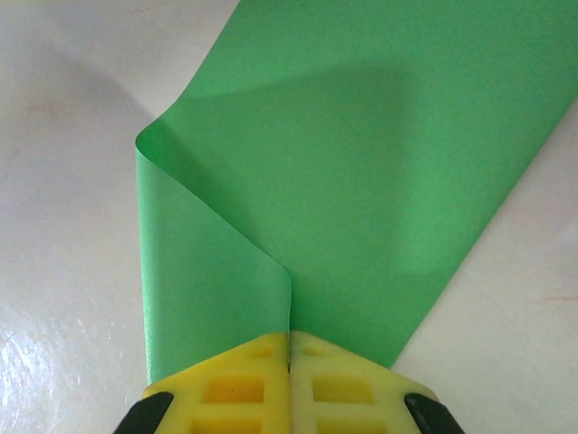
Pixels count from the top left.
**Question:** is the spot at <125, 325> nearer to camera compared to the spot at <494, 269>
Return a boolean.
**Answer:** false

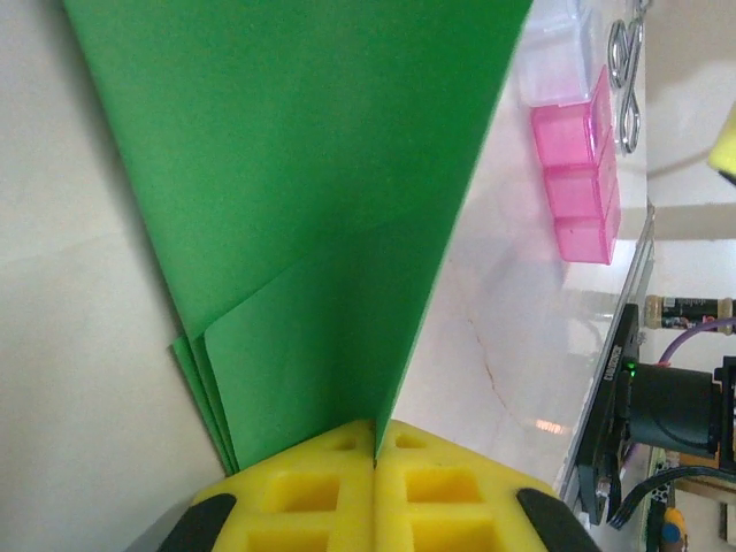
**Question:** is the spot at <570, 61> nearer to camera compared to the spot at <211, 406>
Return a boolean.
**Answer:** false

